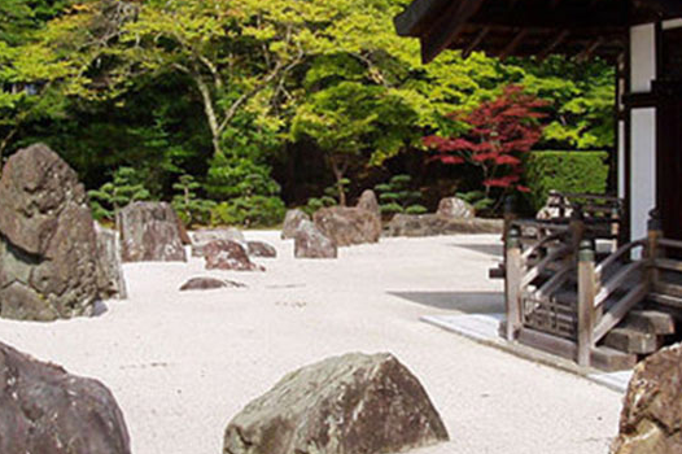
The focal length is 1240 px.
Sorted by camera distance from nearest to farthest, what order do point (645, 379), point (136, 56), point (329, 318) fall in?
1. point (645, 379)
2. point (329, 318)
3. point (136, 56)

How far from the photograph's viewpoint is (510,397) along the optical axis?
8.69 meters

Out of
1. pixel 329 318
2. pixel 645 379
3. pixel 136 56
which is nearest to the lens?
pixel 645 379

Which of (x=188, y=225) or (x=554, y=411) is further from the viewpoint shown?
(x=188, y=225)

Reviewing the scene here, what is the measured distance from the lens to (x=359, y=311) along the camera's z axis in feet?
42.7

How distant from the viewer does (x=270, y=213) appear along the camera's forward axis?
81.7 feet

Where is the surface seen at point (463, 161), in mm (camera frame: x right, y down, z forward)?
(2646, -1418, 26649)

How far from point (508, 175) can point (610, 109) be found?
8.48 feet

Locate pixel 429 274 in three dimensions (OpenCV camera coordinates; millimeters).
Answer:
(1216, 644, 16939)

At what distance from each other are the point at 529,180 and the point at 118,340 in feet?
53.2

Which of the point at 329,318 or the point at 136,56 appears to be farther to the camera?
the point at 136,56

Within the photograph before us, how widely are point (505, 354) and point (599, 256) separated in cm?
181

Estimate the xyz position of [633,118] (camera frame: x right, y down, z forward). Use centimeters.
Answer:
(269, -100, 1137)

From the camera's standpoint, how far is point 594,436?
7478 mm

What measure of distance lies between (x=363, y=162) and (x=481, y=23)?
15.4 meters

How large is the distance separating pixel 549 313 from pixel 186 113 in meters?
17.8

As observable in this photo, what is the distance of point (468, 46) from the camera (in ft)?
41.4

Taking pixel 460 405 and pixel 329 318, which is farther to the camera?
pixel 329 318

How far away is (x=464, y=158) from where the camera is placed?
2594cm

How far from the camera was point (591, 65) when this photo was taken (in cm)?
2700

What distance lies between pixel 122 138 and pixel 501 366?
18063 millimetres

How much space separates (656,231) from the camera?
9.95 m

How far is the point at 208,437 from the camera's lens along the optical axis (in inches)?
298
